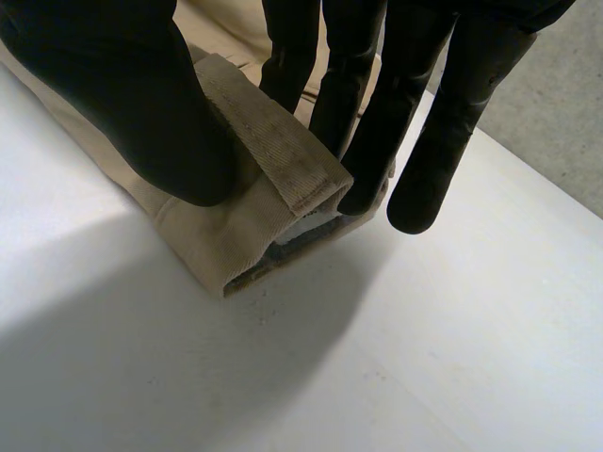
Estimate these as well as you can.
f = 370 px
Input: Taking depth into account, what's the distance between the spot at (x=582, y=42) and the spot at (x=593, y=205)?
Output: roughly 22.5 centimeters
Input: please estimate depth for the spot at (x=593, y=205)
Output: roughly 53.5 centimeters
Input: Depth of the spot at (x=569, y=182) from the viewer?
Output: roughly 54.2 centimeters
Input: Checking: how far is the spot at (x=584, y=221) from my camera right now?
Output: roughly 48.2 centimeters
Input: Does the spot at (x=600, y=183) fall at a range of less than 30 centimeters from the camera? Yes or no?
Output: no
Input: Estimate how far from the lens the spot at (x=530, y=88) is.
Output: roughly 53.0 centimeters
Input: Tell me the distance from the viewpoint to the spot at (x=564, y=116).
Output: roughly 52.0 centimeters
